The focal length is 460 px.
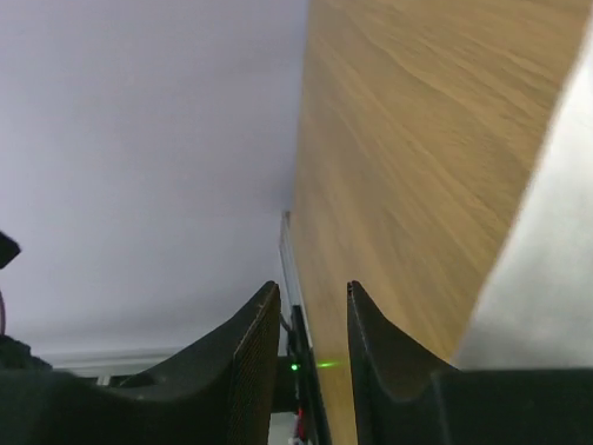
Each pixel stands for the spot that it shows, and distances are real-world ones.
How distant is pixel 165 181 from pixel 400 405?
68.4 centimetres

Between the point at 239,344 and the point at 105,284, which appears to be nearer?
the point at 239,344

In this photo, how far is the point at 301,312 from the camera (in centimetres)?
57.9

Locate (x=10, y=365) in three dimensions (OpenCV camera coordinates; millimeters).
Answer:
(-252, 126, 420)

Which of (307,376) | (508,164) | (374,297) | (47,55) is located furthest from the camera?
(47,55)

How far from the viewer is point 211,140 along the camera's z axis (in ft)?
2.179

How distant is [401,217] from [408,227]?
1.3cm

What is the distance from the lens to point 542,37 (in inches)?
5.38

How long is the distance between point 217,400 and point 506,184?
0.127 metres

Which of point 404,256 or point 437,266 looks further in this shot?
point 404,256

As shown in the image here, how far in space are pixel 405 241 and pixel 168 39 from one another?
1.540 feet

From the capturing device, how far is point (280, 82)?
24.66 inches

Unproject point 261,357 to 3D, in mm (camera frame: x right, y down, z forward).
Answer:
(-8, 31, 105)

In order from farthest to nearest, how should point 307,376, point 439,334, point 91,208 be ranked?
1. point 91,208
2. point 307,376
3. point 439,334

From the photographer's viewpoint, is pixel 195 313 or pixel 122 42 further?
pixel 195 313

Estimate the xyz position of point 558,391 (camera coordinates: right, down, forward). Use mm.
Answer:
(19, 12, 32)

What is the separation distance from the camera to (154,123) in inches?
25.29

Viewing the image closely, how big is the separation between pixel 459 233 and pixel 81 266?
0.700 meters

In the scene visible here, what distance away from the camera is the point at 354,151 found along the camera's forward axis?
34.8 centimetres

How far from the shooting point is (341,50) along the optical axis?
1.279 feet

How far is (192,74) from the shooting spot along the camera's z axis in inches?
24.11

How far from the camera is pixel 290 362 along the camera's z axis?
53.7 centimetres

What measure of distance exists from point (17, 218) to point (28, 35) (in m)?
0.267
